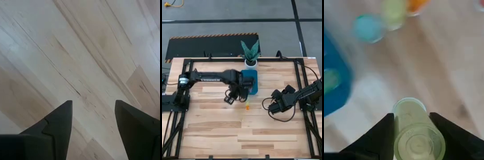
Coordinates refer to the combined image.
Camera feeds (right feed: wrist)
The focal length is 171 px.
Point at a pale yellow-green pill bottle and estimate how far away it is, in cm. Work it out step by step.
Pixel: (412, 137)
Edge pixels: (394, 135), (442, 134)
Size in the image = √((442 - 394)² + (135 - 134)²) = 48 px
True size ≈ 2.2 cm
Distance from the camera = focal length · true size / size in the image = 171 · 2.2 / 48 = 7.8 cm
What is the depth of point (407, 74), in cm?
22.8
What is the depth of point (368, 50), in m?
0.218
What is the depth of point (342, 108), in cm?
23.7
